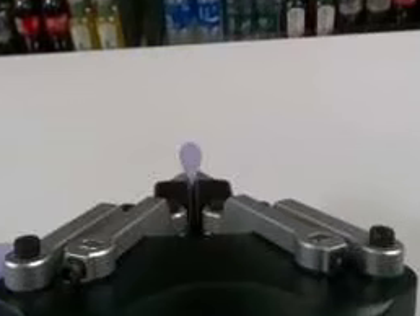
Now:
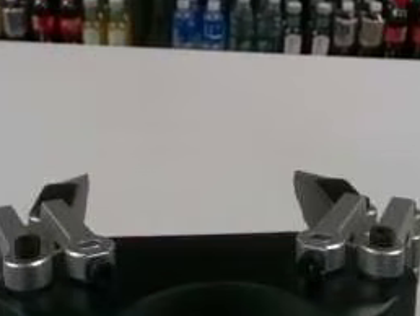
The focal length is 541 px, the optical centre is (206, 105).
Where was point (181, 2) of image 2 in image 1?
out of view
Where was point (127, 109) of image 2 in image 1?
[109, 131]
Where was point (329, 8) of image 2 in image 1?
out of view
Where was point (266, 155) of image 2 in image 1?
[283, 174]
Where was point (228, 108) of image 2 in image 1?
[231, 115]
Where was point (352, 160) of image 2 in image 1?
[392, 169]
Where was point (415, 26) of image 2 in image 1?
out of view
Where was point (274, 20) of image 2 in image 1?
out of view
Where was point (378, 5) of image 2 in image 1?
out of view
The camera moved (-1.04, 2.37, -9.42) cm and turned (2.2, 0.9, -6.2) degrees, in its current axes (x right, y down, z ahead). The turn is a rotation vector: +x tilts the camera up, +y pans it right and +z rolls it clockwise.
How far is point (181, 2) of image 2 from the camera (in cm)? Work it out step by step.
Same point in image 1: out of view, so can't triangulate
Depth by eye ≈ 145.2 cm
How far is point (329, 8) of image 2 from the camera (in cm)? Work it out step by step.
Same point in image 1: out of view, so can't triangulate
Depth by eye ≈ 143.3 cm
